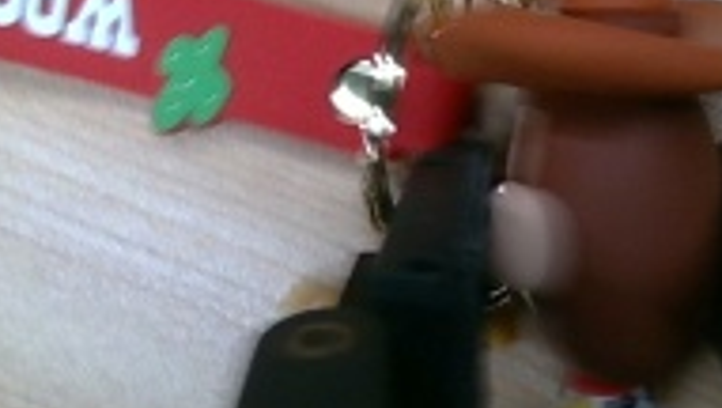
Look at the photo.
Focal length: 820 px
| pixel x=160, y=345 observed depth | 12 cm |
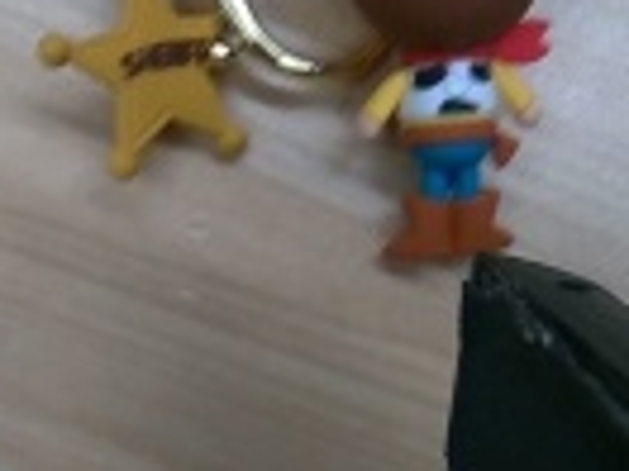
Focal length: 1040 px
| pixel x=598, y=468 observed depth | 8 cm |
